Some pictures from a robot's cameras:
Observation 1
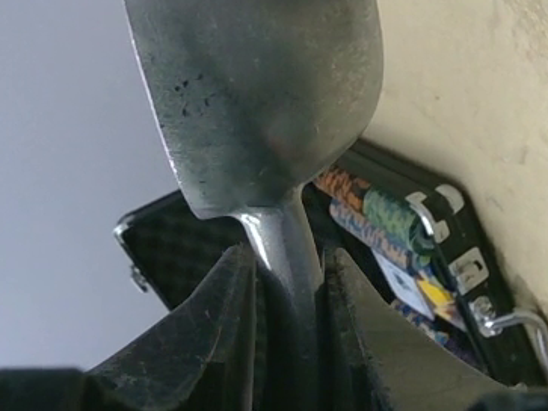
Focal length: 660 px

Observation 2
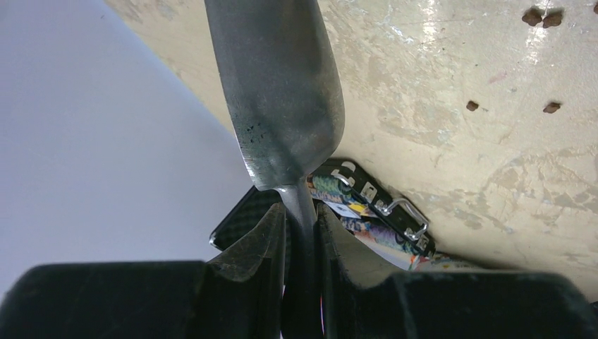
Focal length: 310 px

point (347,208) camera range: 0.633 m
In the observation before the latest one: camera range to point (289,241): 0.112 m
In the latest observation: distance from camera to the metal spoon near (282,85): 0.099 m
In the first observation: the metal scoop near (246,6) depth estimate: 0.087 m
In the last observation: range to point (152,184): 0.625 m
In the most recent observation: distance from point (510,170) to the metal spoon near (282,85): 0.289 m
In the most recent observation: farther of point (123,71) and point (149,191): Point (149,191)
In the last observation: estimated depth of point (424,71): 0.243 m
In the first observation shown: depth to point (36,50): 0.620 m
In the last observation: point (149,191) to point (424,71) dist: 0.572 m
